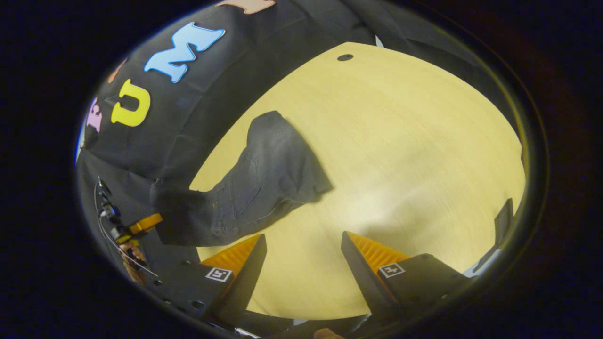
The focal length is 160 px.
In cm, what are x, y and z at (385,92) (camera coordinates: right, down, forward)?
(16.1, -17.8, 22.3)

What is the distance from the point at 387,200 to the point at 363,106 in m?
0.197

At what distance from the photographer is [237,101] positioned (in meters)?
0.646

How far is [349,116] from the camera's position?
0.838 feet

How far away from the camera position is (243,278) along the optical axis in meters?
0.070

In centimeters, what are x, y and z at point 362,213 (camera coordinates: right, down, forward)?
(8.4, 6.5, 19.5)

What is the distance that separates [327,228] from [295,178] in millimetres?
101

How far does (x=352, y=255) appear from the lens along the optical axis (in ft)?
0.356

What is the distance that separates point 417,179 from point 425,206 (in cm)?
4.4

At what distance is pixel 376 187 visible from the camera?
195 millimetres

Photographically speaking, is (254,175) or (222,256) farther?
(254,175)

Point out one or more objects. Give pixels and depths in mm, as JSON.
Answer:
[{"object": "table", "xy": [400, 141], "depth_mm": 189}, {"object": "jeans", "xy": [275, 171], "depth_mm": 242}]

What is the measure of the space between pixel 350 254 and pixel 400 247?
9.6 cm

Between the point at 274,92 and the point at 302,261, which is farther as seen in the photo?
the point at 274,92

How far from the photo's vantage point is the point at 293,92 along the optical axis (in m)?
0.387

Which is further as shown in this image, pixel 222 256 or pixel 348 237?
pixel 348 237

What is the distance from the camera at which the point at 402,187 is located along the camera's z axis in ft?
0.564

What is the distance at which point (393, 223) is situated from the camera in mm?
163
